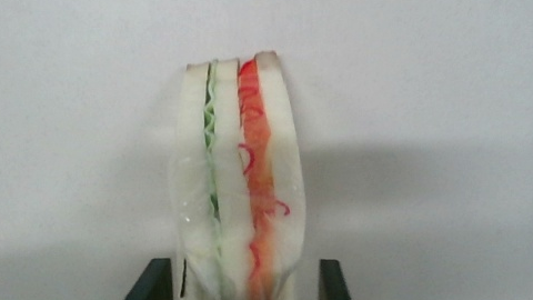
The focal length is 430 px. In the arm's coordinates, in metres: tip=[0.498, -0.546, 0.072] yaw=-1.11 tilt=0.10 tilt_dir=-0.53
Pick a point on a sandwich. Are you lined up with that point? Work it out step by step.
Sandwich: at (238, 223)
Spot straight below the gripper: (247, 278)
Gap right in the picture ≈ -0.003 m
Gap up in the picture ≈ 0.023 m
Picture right, in the arm's axes = (cos(yaw), sin(yaw)) = (cos(-1.11), sin(-1.11)) = (0.445, -0.896)
Picture up, in the arm's axes = (-sin(yaw), cos(yaw)) = (0.896, 0.445)
Move = gap right * picture right + gap up * picture up = -0.003 * (0.445, -0.896) + 0.023 * (0.896, 0.445) = (0.019, 0.013) m
Target = tip + move = (0.498, -0.546) + (0.019, 0.013) = (0.517, -0.533) m
Length of the move = sqrt(0.019^2 + 0.013^2) = 0.023 m
Lined up (within 0.02 m)? 0.023 >= 0.02, so no
